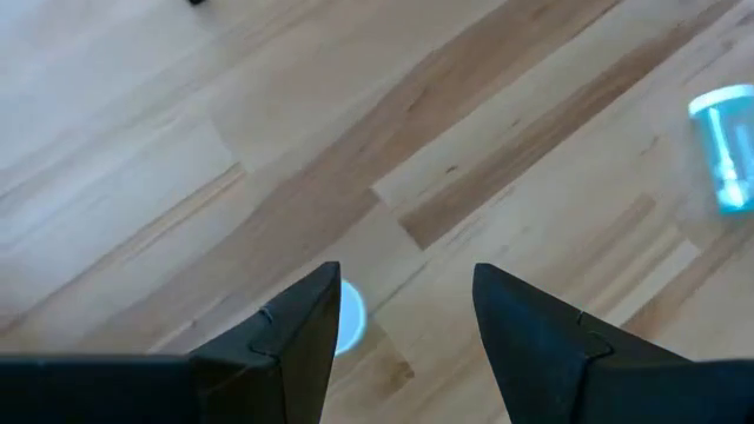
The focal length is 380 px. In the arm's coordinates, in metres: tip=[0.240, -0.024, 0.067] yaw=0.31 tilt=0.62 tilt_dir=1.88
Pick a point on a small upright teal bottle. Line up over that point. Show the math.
Small upright teal bottle: pixel (351, 317)
Where the gripper would land: (400, 297)
Offset right in the image ~ -0.024 m
Offset up in the image ~ -0.009 m
Image right, in the arm's axes = (cos(yaw), sin(yaw)) = (cos(0.31), sin(0.31)) = (0.952, 0.305)
Image up, in the arm's axes = (-sin(yaw), cos(yaw)) = (-0.305, 0.952)
Move = offset right * image right + offset up * image up = -0.024 * (0.952, 0.305) + (-0.009) * (-0.305, 0.952) = (-0.020, -0.016) m
Target = tip + move = (0.240, -0.024) + (-0.020, -0.016) = (0.220, -0.040) m
Length of the move = sqrt((-0.020)**2 + (-0.016)**2) = 0.026 m
Lined up to begin with (within 0.02 m)? 0.026 >= 0.02, so no
